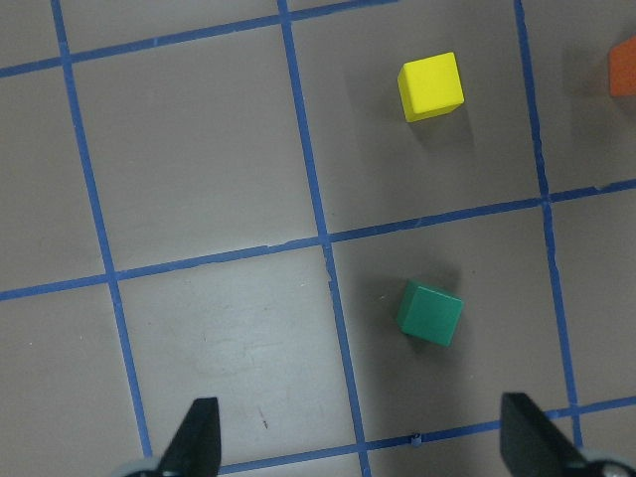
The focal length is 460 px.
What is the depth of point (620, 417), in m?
0.52
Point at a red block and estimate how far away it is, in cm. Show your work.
Position in the image: (619, 86)
Endpoints: (622, 43), (622, 95)
Apparent size = 95 - 43 = 52 px
Real size ≈ 5.2 cm
Depth = focal length × real size / apparent size = 460 × 5.2 / 52 = 46.0 cm
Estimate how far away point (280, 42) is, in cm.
48.9
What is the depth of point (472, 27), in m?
0.48
